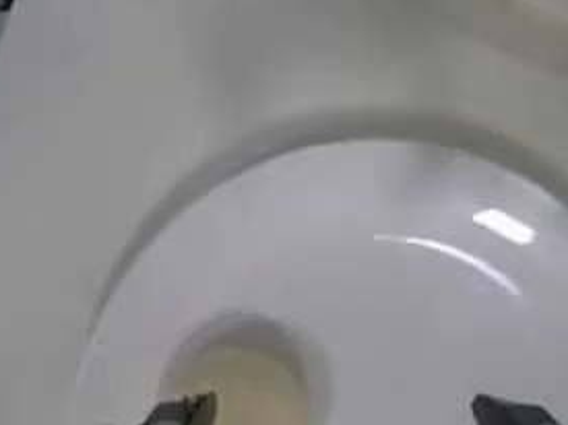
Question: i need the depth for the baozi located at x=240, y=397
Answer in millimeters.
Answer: 355

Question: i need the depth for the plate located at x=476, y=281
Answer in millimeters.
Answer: 363

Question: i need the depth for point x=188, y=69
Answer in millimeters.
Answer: 379

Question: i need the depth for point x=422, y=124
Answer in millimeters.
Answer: 377

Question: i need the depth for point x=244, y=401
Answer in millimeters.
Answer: 355

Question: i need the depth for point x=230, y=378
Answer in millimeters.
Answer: 356

